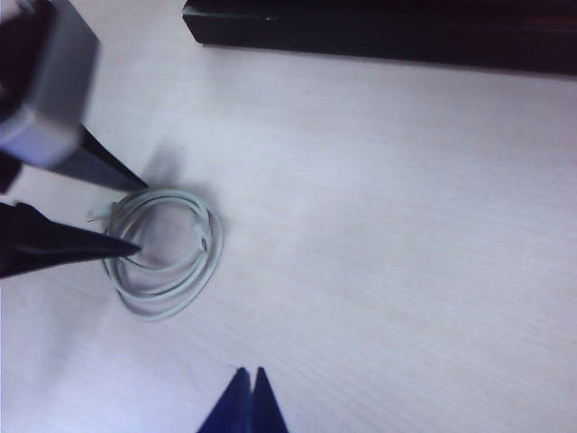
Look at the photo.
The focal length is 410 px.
viewer distance to point (114, 247) (inches) = 9.4
point (87, 69) distance to camera (inches) = 6.2
range to point (178, 115) (inches) = 12.0
point (125, 235) observed depth (inches) = 11.2
point (366, 313) camera depth (inches) = 8.5
point (560, 198) depth value (inches) = 8.0
